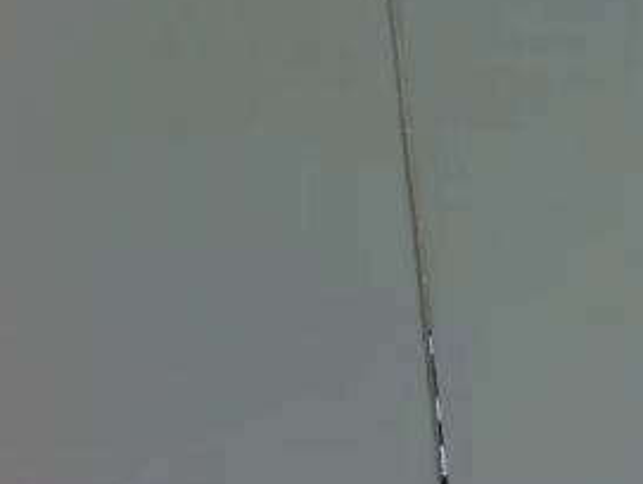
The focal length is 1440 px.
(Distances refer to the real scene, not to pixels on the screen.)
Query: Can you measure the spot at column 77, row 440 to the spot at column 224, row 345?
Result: About 5.4 centimetres.
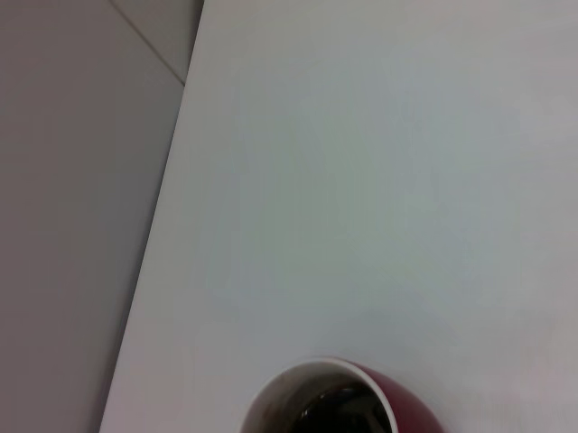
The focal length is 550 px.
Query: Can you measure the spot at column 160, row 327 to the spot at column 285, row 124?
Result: About 20.1 centimetres.
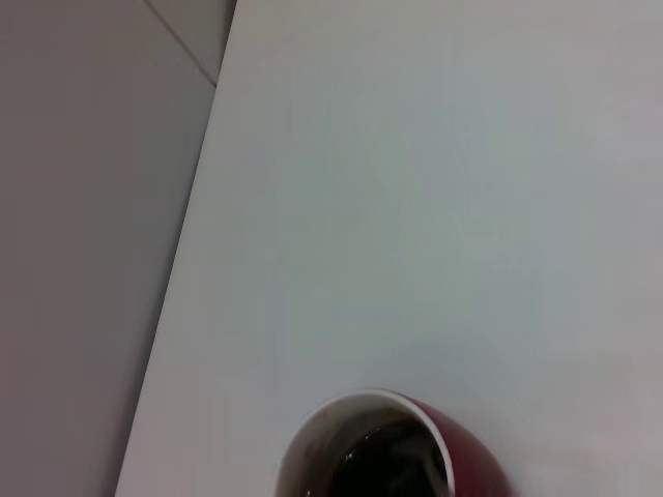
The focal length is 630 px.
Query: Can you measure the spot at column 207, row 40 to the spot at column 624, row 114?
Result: About 38.9 centimetres.
